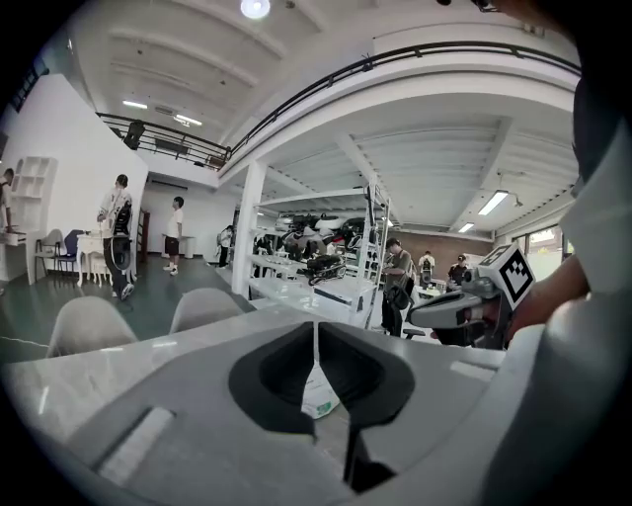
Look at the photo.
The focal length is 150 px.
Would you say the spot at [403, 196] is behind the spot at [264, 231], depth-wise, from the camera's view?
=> yes
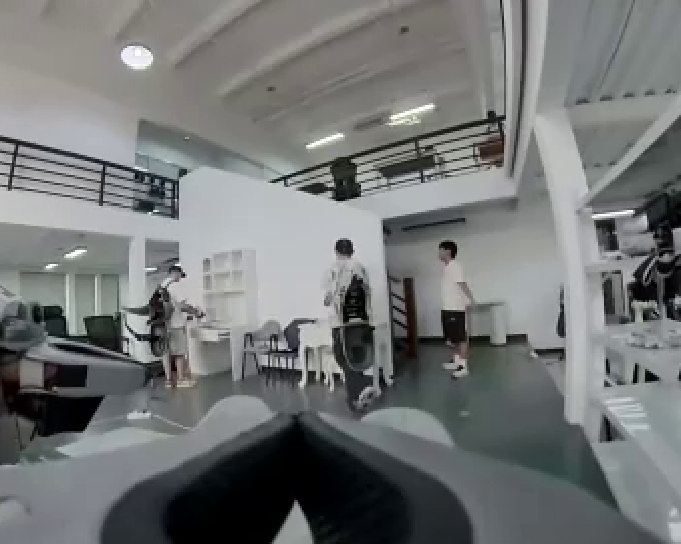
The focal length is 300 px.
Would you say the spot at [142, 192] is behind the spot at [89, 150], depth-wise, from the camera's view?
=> yes
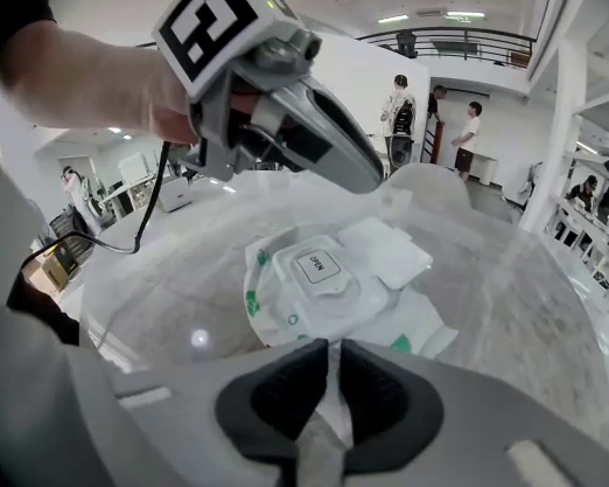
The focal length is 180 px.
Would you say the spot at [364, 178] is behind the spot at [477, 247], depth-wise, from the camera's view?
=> no
